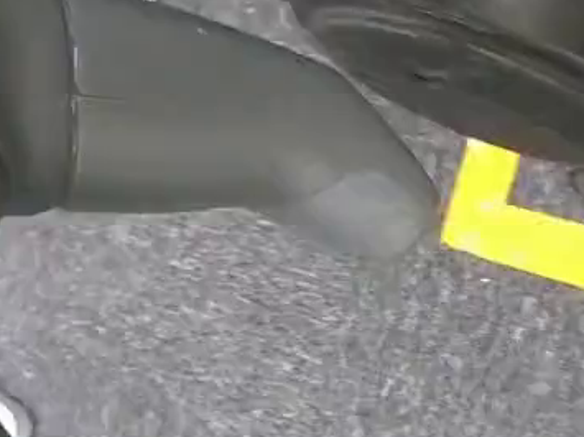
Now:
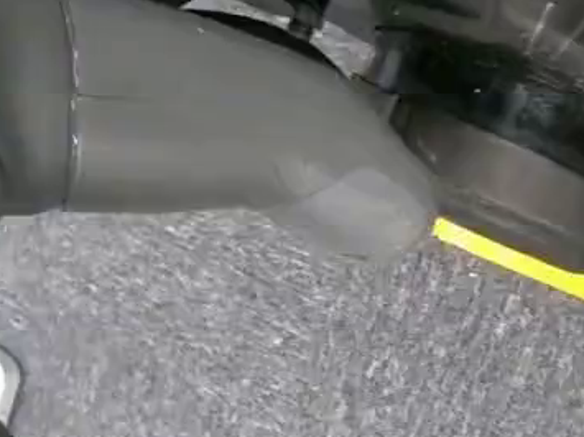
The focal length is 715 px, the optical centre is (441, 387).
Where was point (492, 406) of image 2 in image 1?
[515, 416]
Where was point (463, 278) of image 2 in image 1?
[475, 284]
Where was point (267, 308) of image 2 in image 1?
[275, 334]
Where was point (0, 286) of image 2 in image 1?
[10, 336]
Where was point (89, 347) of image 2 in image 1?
[99, 390]
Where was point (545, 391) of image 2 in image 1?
[570, 396]
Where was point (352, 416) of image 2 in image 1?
out of view
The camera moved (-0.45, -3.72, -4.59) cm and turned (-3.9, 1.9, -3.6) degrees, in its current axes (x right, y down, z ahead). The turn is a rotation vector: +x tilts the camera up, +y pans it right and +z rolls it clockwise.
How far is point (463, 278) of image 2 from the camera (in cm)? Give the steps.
In image 1: (475, 284)
Lens distortion: small
Corrected for the turn = (475, 284) rotated by (3.9, -1.9, 3.6) degrees = (460, 236)
Parallax in y = 236 − 278 = -42 px
Pixels from centre = 236 − 387 = -151 px
Depth = (focal length × move down − pixels from centre × move ahead) / parallax = (715 × (-3.72) − (-151) × (-4.59)) / (-42) = (-2659.8 − 693.09) / (-42) = -3352.89 / (-42) = 79.8 cm
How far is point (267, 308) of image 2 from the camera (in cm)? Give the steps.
In image 1: (275, 334)
Lens distortion: small
Corrected for the turn = (275, 334) rotated by (3.9, -1.9, 3.6) degrees = (254, 273)
Parallax in y = 273 − 308 = -35 px
Pixels from centre = 273 − 387 = -114 px
Depth = (focal length × move down − pixels from centre × move ahead) / parallax = (715 × (-3.72) − (-114) × (-4.59)) / (-35) = (-2659.8 − 523.26) / (-35) = -3183.06 / (-35) = 90.9 cm
